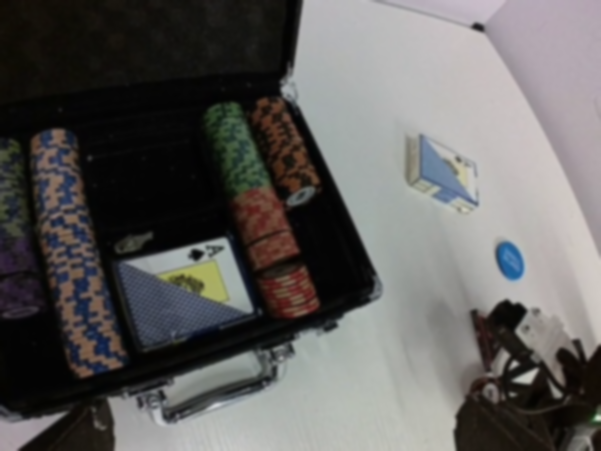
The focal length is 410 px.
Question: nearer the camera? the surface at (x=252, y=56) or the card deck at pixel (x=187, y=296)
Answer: the card deck at pixel (x=187, y=296)

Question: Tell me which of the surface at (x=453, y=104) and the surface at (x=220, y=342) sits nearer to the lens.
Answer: the surface at (x=220, y=342)

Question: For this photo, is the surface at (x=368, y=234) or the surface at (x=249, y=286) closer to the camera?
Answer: the surface at (x=249, y=286)

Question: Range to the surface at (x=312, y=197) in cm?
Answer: 35.0 cm

